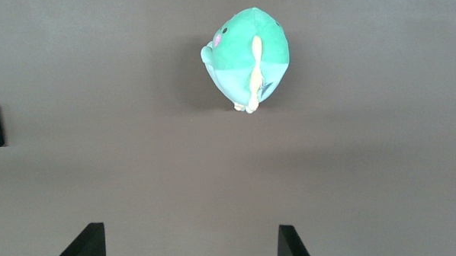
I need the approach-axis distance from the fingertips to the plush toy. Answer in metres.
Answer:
0.214m.
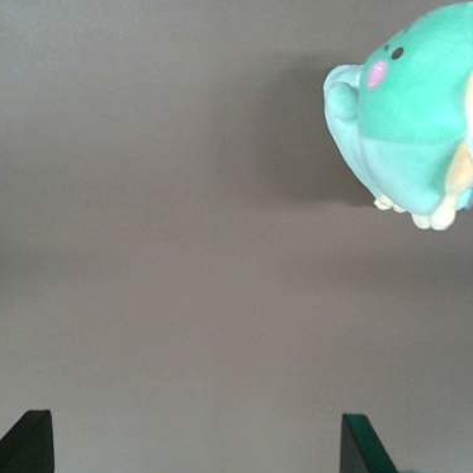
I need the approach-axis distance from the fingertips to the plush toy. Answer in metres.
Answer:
0.125m.
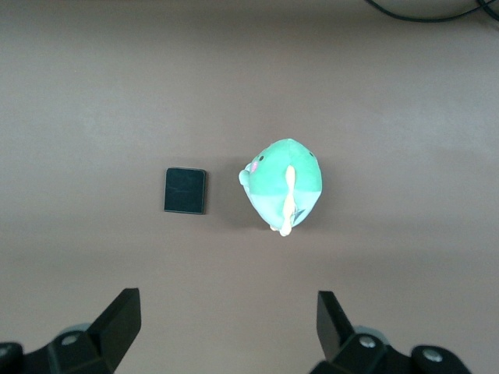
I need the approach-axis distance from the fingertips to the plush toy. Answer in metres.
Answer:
0.234m.
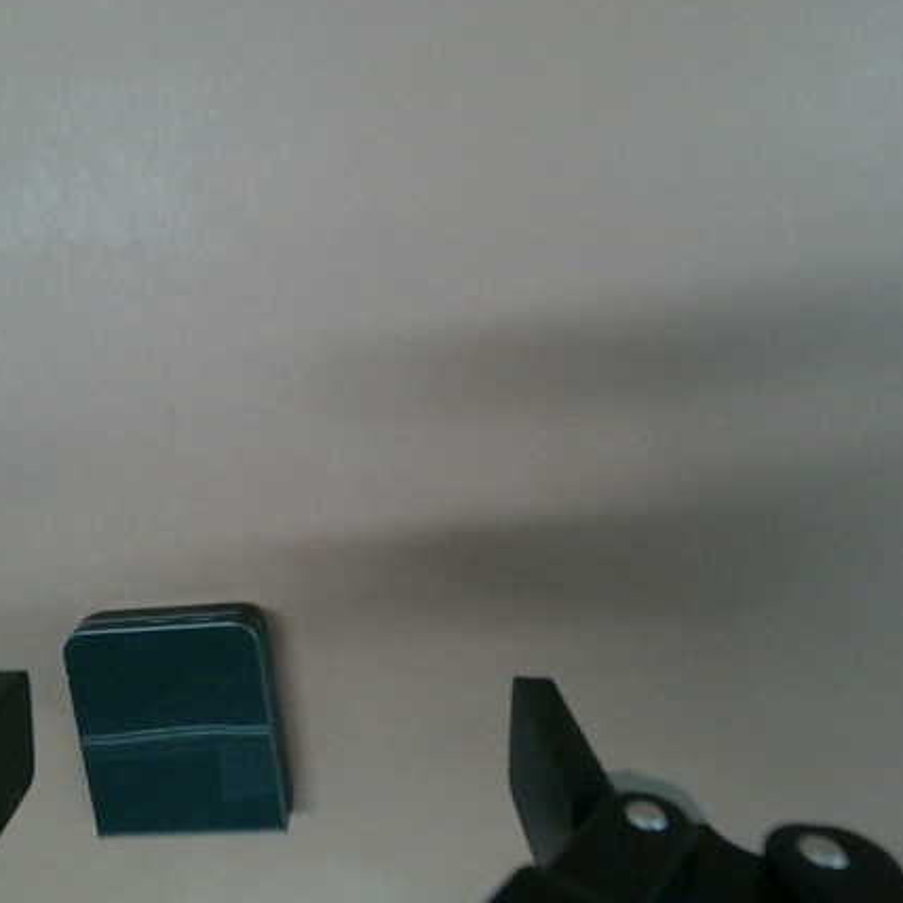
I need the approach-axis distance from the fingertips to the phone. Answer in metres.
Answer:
0.120m.
